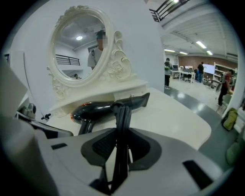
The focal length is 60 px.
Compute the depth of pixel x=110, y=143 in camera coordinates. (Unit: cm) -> approximately 7.9 cm
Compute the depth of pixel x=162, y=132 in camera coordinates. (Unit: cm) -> approximately 12.9 cm
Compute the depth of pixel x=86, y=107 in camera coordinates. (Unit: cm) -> approximately 16.4 cm
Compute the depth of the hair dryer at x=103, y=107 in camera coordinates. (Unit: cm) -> approximately 17.5 cm
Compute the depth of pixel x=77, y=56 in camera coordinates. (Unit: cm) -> approximately 314.4 cm
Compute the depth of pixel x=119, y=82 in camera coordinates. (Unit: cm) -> approximately 36.2 cm
